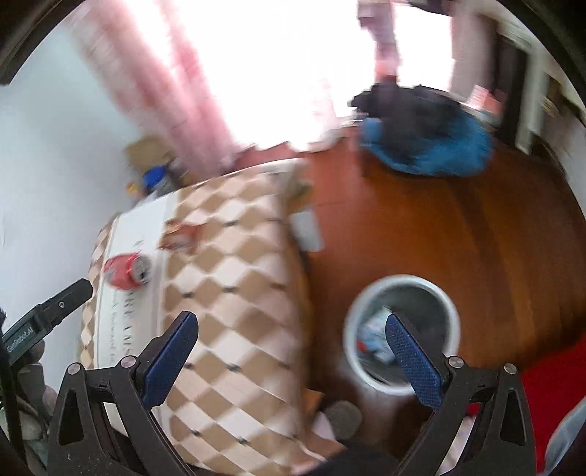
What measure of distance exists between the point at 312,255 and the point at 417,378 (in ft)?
2.444

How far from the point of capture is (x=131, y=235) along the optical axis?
0.459 meters

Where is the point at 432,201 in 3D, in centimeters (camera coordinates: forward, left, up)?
(78.4, -57.9, 19.2)

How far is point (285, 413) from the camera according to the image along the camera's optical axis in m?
0.258

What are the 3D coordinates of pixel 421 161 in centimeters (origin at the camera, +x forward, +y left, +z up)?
(72.1, -50.1, 33.6)

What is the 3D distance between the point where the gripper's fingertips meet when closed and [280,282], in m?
0.227

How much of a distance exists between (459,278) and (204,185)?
85.1 cm

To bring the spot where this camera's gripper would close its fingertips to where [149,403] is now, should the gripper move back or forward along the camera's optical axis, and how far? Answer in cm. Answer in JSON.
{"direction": "back", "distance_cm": 7.5}

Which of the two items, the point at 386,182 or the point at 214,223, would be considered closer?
the point at 214,223

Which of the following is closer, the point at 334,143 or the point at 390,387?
the point at 390,387

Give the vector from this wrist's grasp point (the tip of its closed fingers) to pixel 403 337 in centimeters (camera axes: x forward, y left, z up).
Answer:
(-4.2, -5.0, -0.4)

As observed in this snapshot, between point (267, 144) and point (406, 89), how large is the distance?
74.4cm

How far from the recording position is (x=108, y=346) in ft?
1.143

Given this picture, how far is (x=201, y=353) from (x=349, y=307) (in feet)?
1.708

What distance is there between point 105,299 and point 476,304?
113.0 cm

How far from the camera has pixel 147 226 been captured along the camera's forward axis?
0.454 m

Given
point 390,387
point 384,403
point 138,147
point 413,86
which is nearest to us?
point 390,387

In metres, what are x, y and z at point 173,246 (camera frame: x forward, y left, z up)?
(0.382, 0.219, 0.003)

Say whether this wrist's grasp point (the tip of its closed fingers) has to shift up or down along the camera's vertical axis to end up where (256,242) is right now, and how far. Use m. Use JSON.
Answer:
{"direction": "up", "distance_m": 0.046}

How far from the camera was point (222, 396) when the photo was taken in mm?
271

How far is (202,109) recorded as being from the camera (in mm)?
768

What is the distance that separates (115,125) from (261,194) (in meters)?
1.120

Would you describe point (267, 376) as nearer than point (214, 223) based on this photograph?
Yes

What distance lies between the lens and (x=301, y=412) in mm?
293

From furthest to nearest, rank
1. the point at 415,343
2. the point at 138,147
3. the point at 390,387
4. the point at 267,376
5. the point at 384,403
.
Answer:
1. the point at 138,147
2. the point at 384,403
3. the point at 390,387
4. the point at 267,376
5. the point at 415,343

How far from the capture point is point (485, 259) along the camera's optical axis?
63.4 cm

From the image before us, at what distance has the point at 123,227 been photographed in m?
0.483
